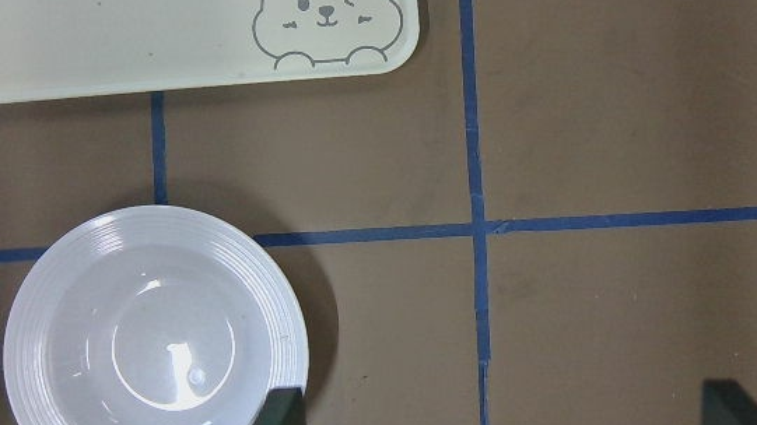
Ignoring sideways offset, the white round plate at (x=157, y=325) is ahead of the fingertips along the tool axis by 0.33 m.
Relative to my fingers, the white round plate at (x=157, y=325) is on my left.
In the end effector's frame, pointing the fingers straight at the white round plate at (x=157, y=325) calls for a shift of 0.24 m to the left and 0.10 m down.
